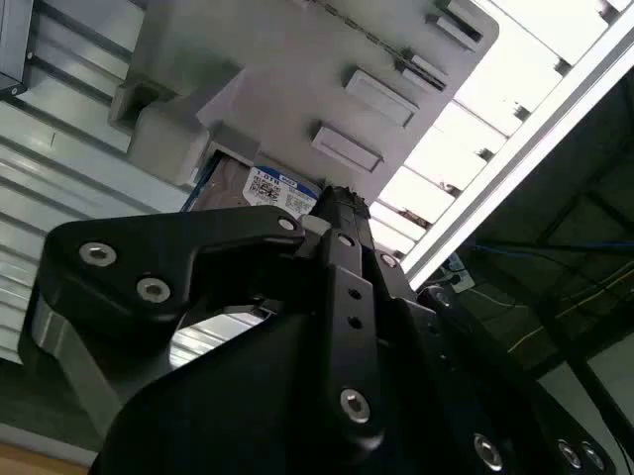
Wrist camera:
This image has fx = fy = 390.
Q: does the surface at (479, 358) sit closer to the lens than the surface at (341, 420) does
Answer yes or no.
A: No.
Q: Estimate the true distance between the surface at (443, 309) and the surface at (479, 358). Use cm. Tell me briefly.
A: About 1.6 centimetres.
Q: Please compare the surface at (443, 309) and the surface at (50, 70) and say which is nearer to the camera. Answer in a sentence.
A: The surface at (443, 309) is nearer.
Q: does the surface at (418, 249) sit further than 60 centimetres away from the lens
Answer yes or no.
A: No.
Q: What's the distance to the surface at (442, 365) from the camera position (cm)? Answer in a sentence.
A: I'd estimate 8.2 centimetres.
